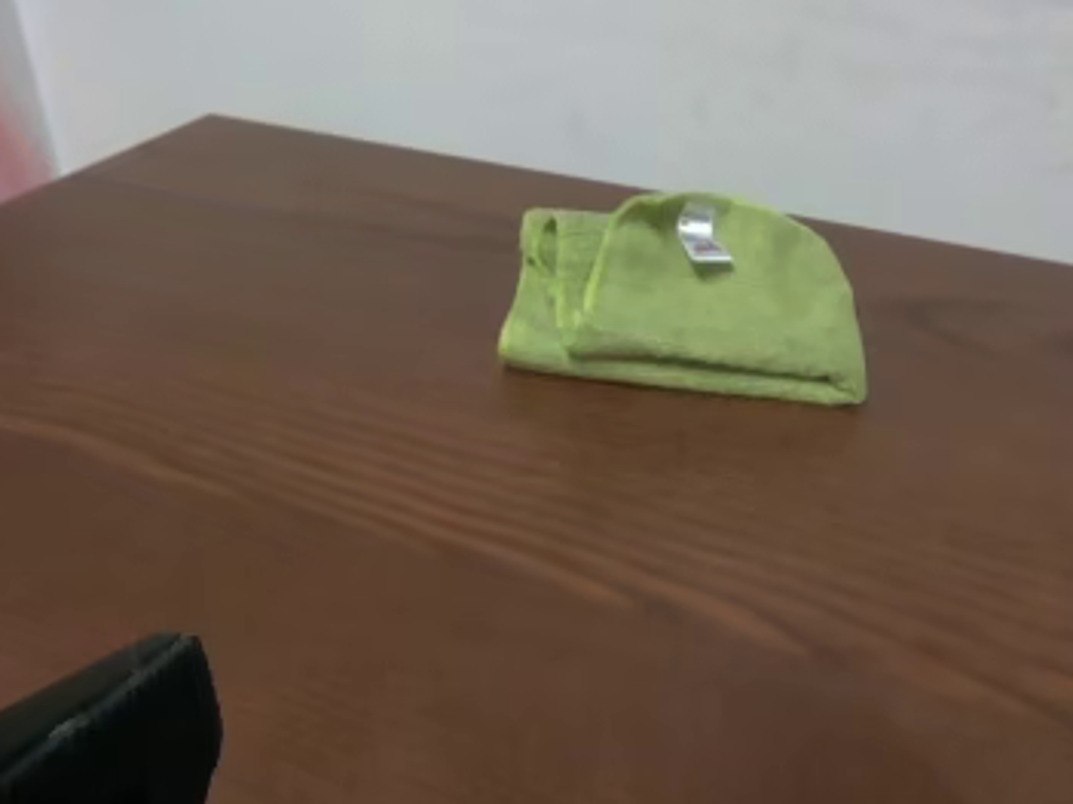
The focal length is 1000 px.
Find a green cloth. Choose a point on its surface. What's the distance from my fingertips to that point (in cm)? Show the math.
Where the fingertips would meet: pixel (654, 692), depth ≈ 9.5 cm
Green cloth: pixel (640, 319), depth ≈ 44.7 cm
Forward = object depth - fingertip depth = 44.7 - 9.5 = 35.2 cm
Right of the fingertips ≈ -1.0 cm
Down from the fingertips ≈ -4.4 cm
Total distance = √(forward² + right² + down²) = √(35.2² + (-1.0)² + (-4.4)²) = 35.5 cm
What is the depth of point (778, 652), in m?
0.323
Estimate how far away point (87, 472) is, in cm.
38.2
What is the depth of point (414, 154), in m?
0.687
